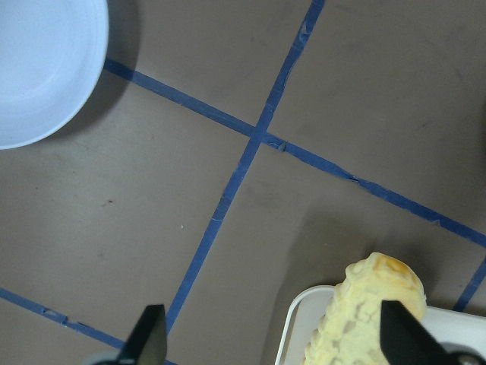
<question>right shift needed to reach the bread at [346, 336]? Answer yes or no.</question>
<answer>yes</answer>
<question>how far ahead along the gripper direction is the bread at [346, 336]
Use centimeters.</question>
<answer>approximately 11.0 centimeters</answer>
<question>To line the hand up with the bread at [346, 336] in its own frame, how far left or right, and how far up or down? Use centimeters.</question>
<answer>right 6.8 centimeters / down 7.6 centimeters</answer>
